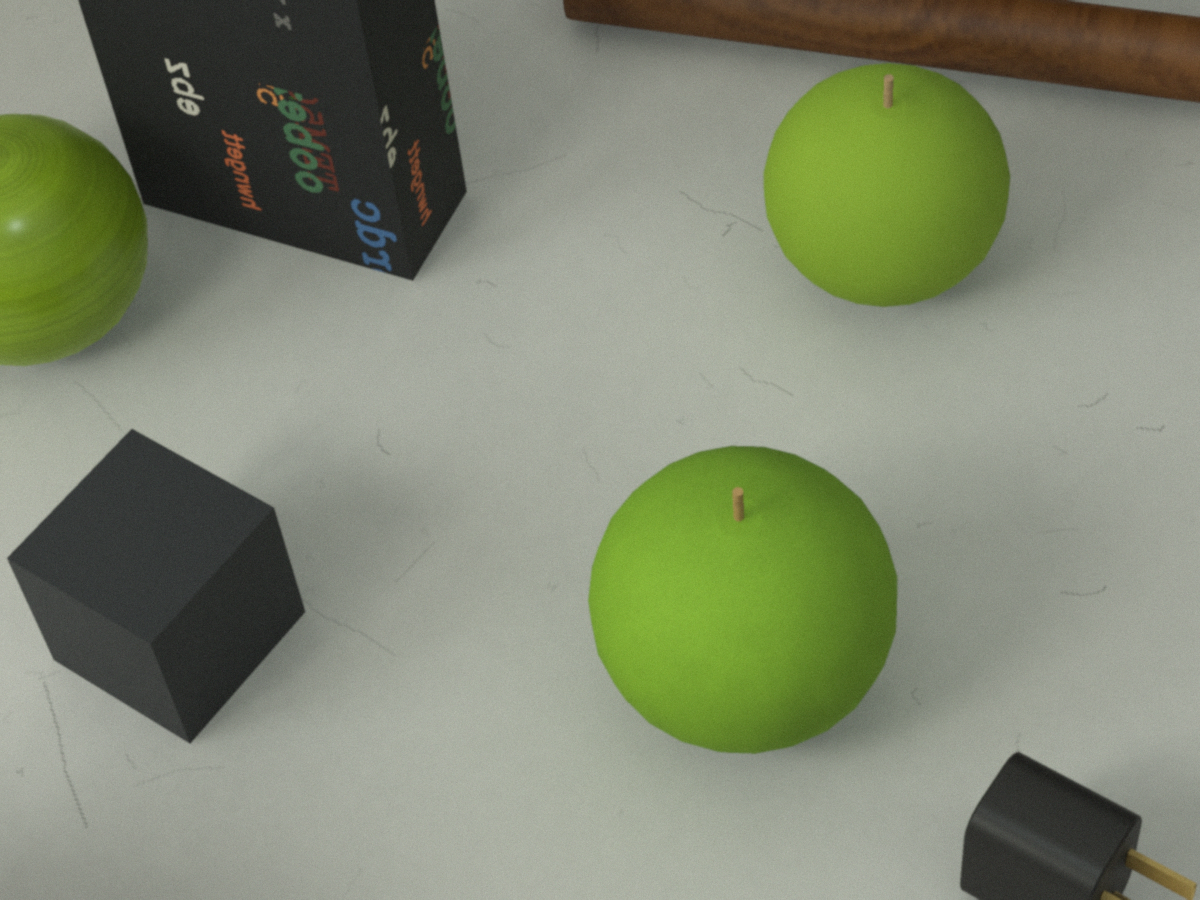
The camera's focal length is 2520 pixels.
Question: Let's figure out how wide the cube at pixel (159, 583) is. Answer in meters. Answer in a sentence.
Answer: I'd estimate 0.067 metres.

